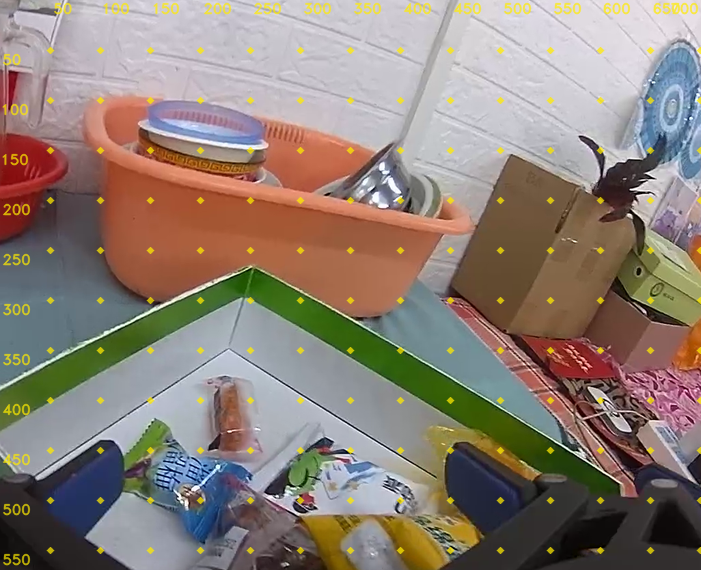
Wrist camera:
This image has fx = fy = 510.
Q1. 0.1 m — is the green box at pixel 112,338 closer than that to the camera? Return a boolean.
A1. False

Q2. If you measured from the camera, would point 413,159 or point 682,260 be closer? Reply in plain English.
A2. It's point 413,159.

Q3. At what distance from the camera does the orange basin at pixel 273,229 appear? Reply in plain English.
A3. Estimated at 0.34 m.

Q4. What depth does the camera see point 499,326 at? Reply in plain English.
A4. Roughly 0.77 m from the viewpoint.

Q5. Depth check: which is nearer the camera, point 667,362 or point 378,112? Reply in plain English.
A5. Point 378,112 is nearer.

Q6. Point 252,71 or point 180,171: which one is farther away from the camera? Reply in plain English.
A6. It would be point 252,71.

